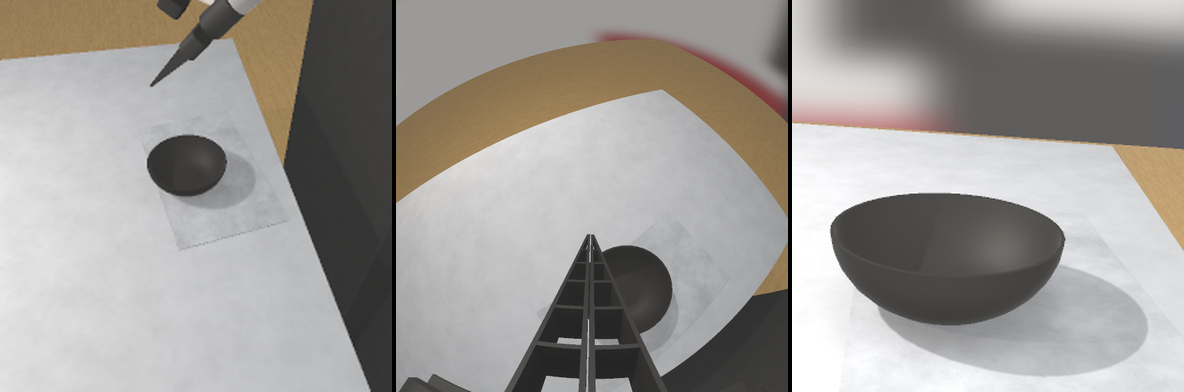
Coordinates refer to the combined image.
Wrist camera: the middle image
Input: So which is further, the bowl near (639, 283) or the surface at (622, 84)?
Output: surface at (622, 84)
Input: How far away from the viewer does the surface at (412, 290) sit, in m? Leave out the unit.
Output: 0.357
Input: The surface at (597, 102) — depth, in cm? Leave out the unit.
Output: 212.4
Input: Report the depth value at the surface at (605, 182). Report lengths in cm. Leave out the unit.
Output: 53.4
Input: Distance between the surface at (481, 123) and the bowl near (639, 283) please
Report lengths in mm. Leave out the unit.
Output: 2517
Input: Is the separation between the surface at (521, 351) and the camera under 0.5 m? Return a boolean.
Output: True
